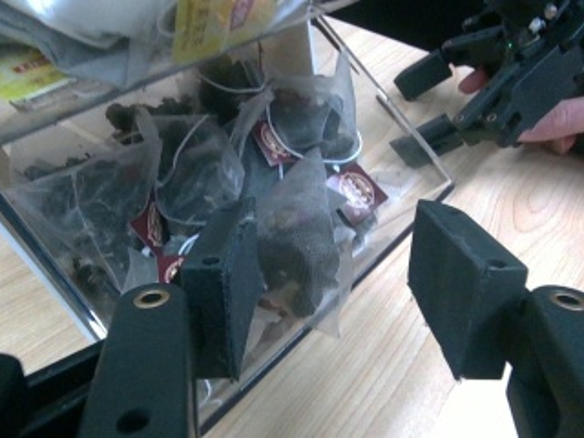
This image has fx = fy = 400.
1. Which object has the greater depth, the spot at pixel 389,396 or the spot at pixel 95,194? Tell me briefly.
The spot at pixel 389,396 is the farther one.
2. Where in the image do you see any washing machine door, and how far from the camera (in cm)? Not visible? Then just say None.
None
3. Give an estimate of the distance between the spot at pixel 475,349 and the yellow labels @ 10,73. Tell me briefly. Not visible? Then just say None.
~12.0 cm
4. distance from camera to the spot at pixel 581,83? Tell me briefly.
Its depth is about 23.4 cm.
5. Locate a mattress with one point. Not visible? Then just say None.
None
